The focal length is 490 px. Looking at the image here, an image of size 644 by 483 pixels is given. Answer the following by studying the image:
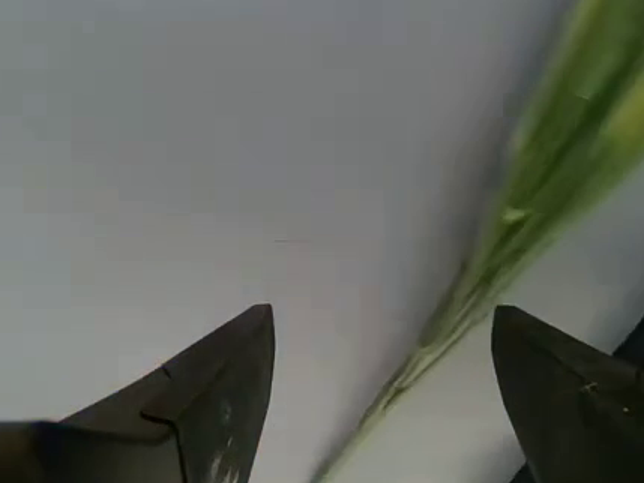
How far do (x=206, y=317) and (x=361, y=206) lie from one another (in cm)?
6.7

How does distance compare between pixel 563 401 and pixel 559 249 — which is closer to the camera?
pixel 563 401

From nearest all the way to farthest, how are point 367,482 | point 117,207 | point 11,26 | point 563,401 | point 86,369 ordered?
point 563,401
point 11,26
point 117,207
point 86,369
point 367,482

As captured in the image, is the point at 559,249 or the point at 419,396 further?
the point at 419,396

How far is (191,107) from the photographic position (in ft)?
0.426

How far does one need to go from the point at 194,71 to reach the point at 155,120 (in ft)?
0.058

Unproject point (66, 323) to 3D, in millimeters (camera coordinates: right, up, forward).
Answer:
(-86, -28, 167)

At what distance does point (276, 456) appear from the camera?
21.5cm

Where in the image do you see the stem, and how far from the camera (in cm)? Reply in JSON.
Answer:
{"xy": [500, 258], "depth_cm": 15.3}

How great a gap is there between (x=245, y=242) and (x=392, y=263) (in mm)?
49

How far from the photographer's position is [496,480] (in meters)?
0.239

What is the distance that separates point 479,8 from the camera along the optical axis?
12.0 centimetres

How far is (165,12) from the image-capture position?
0.117m

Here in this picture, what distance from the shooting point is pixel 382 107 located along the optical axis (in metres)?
0.132

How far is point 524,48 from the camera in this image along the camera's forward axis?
0.126 meters

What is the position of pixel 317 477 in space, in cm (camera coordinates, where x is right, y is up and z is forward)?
(-0.2, -11.1, 22.6)

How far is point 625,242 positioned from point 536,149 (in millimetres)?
57

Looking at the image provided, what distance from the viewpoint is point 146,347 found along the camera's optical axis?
0.175 meters
